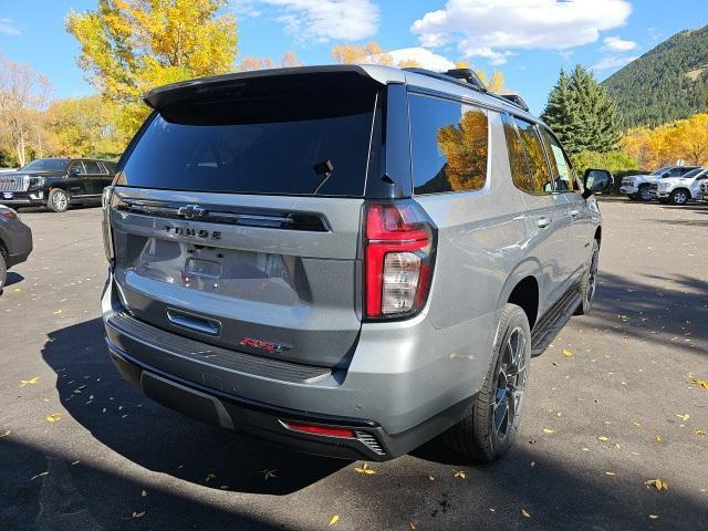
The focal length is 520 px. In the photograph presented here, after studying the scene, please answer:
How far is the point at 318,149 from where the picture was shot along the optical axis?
2137 millimetres

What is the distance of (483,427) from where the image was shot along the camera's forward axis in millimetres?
2572

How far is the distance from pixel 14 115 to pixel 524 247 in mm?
53638

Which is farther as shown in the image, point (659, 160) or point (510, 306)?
point (659, 160)

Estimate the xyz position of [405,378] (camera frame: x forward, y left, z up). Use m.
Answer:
(1.95, -0.19, -0.42)

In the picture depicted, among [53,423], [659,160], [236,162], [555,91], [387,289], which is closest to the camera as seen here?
[387,289]

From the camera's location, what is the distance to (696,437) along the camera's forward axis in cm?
312

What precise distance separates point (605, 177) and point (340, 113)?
150 inches

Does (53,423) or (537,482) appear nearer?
(537,482)

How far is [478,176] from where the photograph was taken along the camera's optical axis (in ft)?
8.48

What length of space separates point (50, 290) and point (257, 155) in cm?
579

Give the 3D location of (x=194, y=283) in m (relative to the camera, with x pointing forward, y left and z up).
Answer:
(2.36, 0.72, -0.08)

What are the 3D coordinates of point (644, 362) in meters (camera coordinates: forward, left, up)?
(4.32, -2.40, -0.80)

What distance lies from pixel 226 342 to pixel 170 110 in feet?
4.30

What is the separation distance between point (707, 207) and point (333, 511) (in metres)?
26.1

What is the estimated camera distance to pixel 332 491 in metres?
2.62

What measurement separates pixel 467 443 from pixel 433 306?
3.24ft

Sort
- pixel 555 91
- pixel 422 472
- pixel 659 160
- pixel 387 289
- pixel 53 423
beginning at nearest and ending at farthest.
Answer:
pixel 387 289 → pixel 422 472 → pixel 53 423 → pixel 555 91 → pixel 659 160

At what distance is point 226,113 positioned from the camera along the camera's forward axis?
2.49m

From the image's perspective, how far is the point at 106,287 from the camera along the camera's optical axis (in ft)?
9.54

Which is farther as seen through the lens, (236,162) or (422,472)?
(422,472)

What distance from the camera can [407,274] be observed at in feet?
6.41

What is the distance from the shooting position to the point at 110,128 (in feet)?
183
